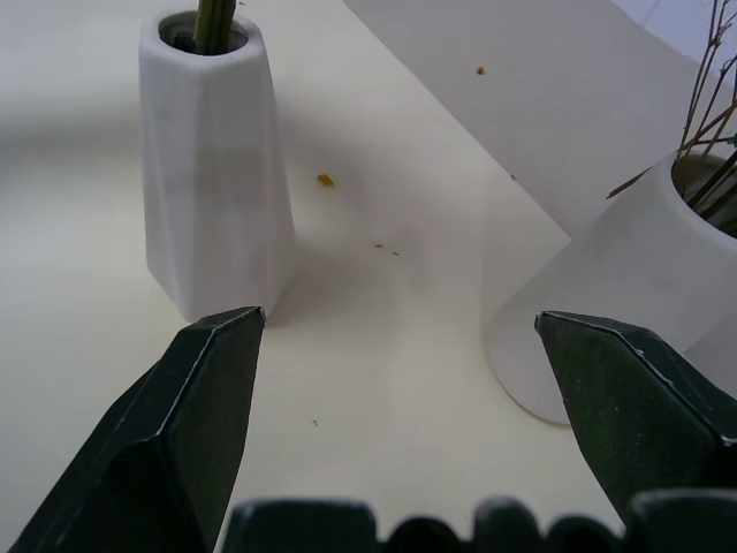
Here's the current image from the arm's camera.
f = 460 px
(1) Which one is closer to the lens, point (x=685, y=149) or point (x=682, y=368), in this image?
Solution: Point (x=682, y=368).
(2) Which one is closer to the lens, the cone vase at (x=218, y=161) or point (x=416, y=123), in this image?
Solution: The cone vase at (x=218, y=161).
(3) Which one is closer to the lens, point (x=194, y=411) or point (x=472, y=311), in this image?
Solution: Point (x=194, y=411).
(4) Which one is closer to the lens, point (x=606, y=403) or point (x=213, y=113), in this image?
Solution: Point (x=606, y=403).
